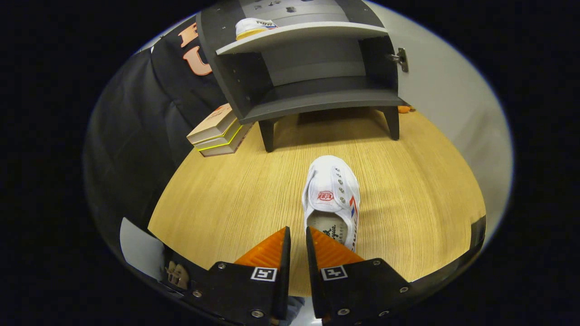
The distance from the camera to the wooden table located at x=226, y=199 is 31 cm.
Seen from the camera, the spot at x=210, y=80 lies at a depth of 63 cm.
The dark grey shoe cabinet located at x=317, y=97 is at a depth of 28 cm.
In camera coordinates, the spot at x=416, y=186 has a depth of 20 cm.
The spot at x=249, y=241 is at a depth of 23 cm.
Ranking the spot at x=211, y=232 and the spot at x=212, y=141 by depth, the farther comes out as the spot at x=212, y=141.
